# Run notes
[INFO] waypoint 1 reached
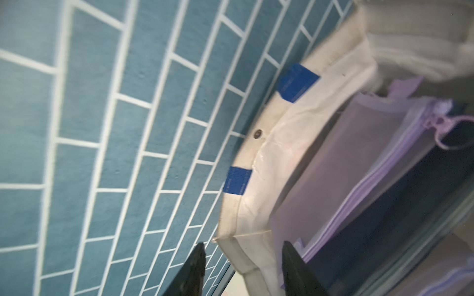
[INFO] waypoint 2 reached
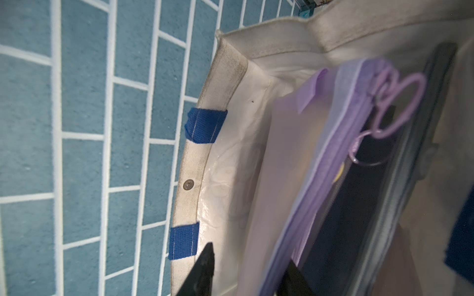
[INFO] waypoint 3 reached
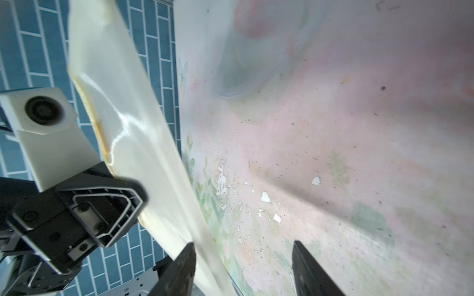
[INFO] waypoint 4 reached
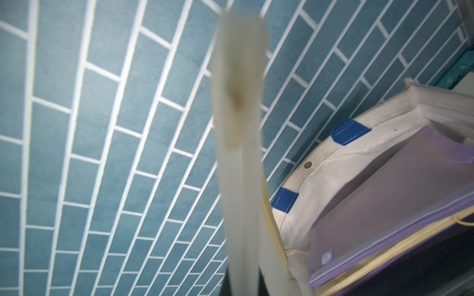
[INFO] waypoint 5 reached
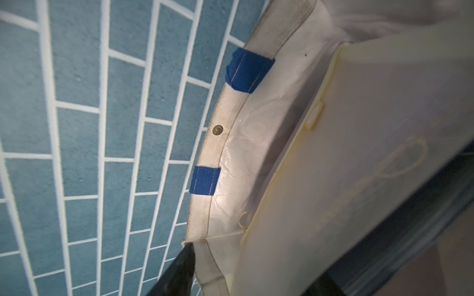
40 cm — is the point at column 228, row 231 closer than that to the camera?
yes
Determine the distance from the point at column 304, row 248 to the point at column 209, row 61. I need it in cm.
About 22.0 cm apart.
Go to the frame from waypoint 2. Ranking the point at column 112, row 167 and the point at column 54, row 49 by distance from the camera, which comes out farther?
The point at column 112, row 167, it's more distant.
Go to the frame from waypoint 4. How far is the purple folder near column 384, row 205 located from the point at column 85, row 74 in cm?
40.1 cm or so.
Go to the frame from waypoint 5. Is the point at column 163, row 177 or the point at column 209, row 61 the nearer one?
The nearer one is the point at column 209, row 61.
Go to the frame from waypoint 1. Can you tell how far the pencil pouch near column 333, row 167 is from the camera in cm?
20.6 cm or so.
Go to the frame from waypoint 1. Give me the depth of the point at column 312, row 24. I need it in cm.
Depth: 26.9 cm.
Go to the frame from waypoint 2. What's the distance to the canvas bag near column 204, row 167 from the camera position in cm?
Estimated at 20.1 cm.
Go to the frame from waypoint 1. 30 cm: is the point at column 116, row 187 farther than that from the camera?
no
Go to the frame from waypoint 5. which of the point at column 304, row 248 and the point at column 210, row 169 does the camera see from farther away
The point at column 210, row 169 is further.
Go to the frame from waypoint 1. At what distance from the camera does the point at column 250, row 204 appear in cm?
It's 25.9 cm away.
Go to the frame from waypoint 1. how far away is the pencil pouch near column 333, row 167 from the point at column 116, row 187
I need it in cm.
I get 29.0 cm.
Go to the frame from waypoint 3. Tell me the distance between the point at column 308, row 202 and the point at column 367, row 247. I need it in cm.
The distance is about 6.8 cm.
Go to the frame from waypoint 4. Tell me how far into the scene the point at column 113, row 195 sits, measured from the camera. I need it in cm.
Somewhere near 28.7 cm.
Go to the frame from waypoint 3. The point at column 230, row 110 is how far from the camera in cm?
The point at column 230, row 110 sits about 34.0 cm away.
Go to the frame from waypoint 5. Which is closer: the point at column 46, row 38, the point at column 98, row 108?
The point at column 46, row 38, it seems.
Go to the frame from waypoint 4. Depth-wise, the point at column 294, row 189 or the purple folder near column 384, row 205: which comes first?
I'd say the purple folder near column 384, row 205.
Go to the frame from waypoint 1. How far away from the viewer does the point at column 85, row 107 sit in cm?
The depth is 17.4 cm.
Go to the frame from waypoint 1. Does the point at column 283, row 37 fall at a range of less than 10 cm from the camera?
no
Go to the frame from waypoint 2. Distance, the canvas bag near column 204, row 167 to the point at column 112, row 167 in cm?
It comes to 11.4 cm.
